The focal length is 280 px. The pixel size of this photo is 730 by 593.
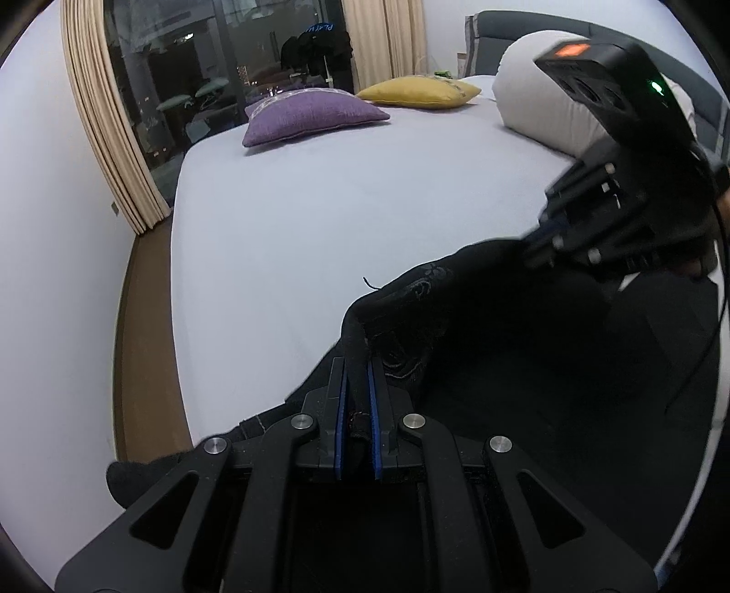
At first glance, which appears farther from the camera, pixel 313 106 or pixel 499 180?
pixel 313 106

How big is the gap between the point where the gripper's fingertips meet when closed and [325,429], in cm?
5.6

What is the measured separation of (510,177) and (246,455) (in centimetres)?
56.7

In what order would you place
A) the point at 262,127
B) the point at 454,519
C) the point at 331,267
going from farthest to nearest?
the point at 262,127 > the point at 331,267 > the point at 454,519

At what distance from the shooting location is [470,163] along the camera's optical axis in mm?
490

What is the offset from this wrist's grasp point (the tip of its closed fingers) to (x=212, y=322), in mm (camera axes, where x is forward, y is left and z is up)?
(145, 158, 9)

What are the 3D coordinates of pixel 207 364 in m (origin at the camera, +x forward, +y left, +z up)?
(0.242, 0.147, -0.064)

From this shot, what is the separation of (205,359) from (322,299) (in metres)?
0.135

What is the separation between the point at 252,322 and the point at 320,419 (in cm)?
21.2

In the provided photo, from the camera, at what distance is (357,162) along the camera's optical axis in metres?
0.520

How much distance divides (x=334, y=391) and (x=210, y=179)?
2.307 feet

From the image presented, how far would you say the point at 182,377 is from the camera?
23.5 centimetres

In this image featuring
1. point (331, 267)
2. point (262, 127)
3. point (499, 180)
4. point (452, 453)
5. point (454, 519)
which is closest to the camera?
point (454, 519)

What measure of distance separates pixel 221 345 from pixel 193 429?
9.0cm

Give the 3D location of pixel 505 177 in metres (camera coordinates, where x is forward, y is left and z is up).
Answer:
(0.444, -0.277, 0.227)

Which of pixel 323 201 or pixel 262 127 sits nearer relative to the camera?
pixel 323 201

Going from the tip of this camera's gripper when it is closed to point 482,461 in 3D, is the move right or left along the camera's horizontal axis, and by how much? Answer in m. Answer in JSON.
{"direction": "right", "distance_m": 0.034}

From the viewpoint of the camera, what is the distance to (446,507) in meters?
0.045

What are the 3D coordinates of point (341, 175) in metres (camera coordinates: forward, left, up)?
(0.479, 0.032, 0.223)

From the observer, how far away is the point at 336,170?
0.501 metres

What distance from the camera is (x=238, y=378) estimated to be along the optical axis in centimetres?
22.8

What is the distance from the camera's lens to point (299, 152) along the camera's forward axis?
24.11 inches

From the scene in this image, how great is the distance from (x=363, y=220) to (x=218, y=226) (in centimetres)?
24.0

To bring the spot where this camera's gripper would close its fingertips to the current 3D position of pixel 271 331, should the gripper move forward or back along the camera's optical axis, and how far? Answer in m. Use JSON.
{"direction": "forward", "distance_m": 0.129}

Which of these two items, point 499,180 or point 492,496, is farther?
point 499,180

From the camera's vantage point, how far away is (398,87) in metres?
0.837

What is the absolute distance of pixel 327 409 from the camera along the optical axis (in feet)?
0.276
